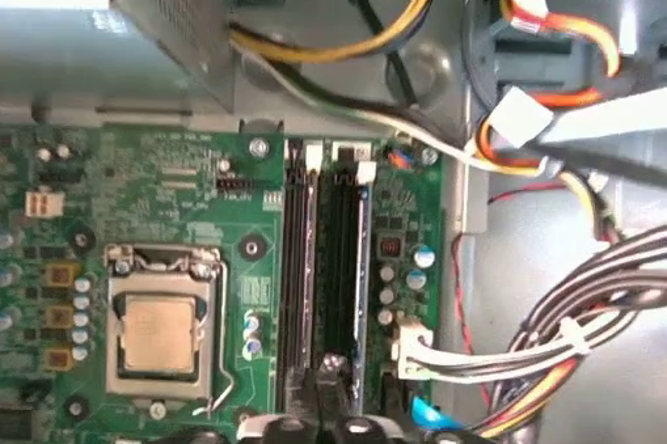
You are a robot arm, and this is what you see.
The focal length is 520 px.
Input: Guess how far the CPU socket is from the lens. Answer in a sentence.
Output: The CPU socket sits about 22.1 cm away.
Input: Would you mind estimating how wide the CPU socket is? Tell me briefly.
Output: About 4.7 cm.
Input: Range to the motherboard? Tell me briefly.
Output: Around 22.3 cm.
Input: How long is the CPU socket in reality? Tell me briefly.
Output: About 6.6 cm.
